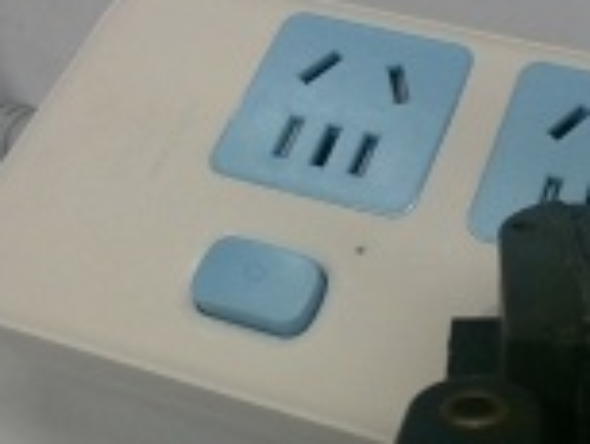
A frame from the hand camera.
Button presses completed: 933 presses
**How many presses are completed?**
933 presses

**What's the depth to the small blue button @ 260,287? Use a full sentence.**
The camera is separated from the small blue button @ 260,287 by 5 inches.

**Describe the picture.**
A close-up of a white power strip with blue socket panels and a blue button, with a dark gripper part at the lower right.

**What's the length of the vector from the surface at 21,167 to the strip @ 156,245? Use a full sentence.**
The distance separating the surface at 21,167 and the strip @ 156,245 is roughly 1 inch.

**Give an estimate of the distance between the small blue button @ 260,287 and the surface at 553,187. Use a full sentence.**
The direct distance between the small blue button @ 260,287 and the surface at 553,187 works out to 2 inches.

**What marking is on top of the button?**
a faint small circle-like symbol

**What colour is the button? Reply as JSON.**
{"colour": "blue"}

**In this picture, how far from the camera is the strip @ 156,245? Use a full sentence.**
From the lens, the strip @ 156,245 is about 5 inches away.

